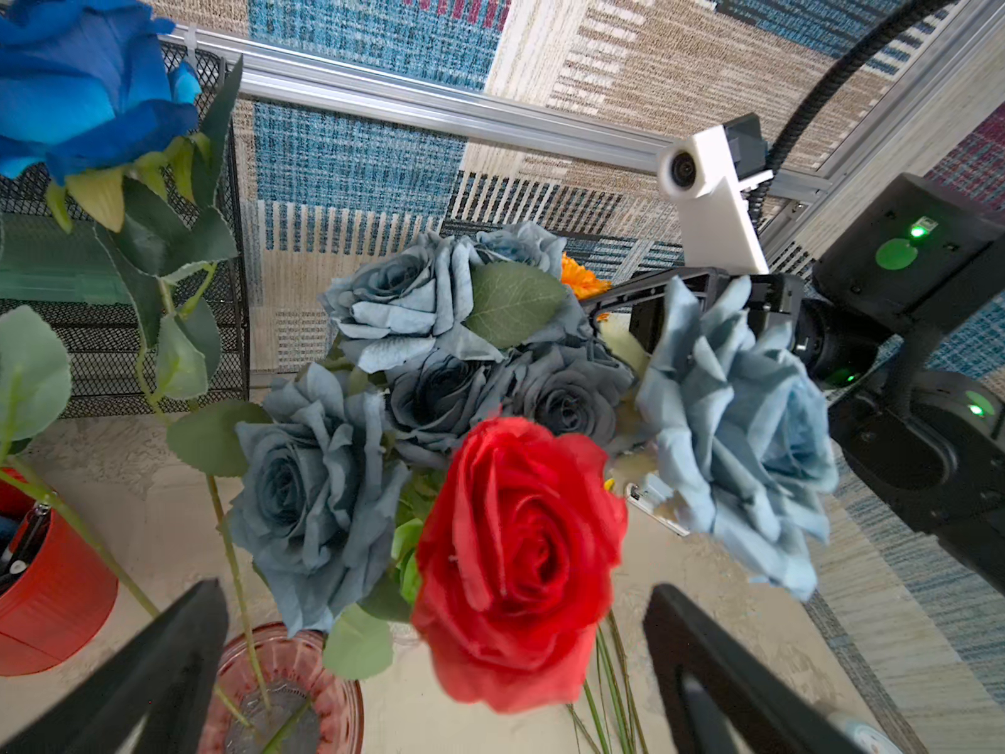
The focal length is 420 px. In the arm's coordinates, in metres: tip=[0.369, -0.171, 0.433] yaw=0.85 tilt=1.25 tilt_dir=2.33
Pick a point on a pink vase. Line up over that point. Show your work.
Pink vase: pixel (327, 731)
Spot straight below the gripper: (419, 640)
Offset right in the picture ~ -0.009 m
Offset up in the picture ~ -0.002 m
Picture right, in the arm's axes = (cos(yaw), sin(yaw)) = (cos(0.85), sin(0.85)) = (0.660, 0.751)
Picture up, in the arm's axes = (-sin(yaw), cos(yaw)) = (-0.751, 0.660)
Move = offset right * picture right + offset up * picture up = -0.009 * (0.660, 0.751) + (-0.002) * (-0.751, 0.660) = (-0.004, -0.008) m
Target = tip + move = (0.369, -0.171) + (-0.004, -0.008) = (0.365, -0.179) m
Distance to move = sqrt((-0.004)**2 + (-0.008)**2) = 0.009 m
Already lined up (within 0.02 m)? 0.009 < 0.02, so yes
